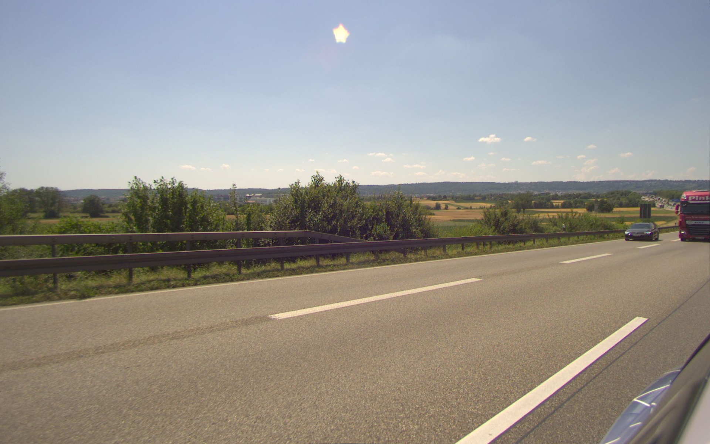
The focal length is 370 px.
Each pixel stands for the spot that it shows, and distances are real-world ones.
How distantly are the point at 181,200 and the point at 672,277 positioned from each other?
14812mm

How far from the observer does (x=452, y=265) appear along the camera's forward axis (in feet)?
40.2

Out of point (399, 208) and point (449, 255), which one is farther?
point (399, 208)

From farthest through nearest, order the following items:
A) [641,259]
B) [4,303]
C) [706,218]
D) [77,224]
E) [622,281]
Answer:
1. [706,218]
2. [641,259]
3. [77,224]
4. [622,281]
5. [4,303]

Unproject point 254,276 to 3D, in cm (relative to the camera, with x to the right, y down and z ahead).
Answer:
(-251, 148, 960)

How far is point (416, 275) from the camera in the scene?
10003 millimetres

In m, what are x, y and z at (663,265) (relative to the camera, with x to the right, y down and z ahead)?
(10.50, 1.54, 12.28)

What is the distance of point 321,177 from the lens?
17.2 meters

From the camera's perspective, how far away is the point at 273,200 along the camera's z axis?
14911 mm

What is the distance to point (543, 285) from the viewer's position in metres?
8.53

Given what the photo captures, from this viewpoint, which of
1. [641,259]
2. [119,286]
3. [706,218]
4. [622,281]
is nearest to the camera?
[119,286]

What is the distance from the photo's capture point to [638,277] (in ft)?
31.3

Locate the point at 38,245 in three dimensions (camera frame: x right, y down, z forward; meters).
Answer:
(-6.80, 0.59, 8.01)

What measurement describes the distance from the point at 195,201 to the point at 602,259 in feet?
50.7

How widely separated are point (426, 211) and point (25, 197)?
56.3 feet

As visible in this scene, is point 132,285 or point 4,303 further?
point 132,285

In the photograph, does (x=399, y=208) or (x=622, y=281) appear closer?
(x=622, y=281)

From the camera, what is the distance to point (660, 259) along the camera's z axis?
558 inches

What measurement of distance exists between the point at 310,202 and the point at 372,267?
213 inches

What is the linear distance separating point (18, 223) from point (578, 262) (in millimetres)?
17532

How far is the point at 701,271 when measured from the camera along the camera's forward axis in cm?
1074

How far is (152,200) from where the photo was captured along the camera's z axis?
1274cm

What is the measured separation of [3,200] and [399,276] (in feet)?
35.1
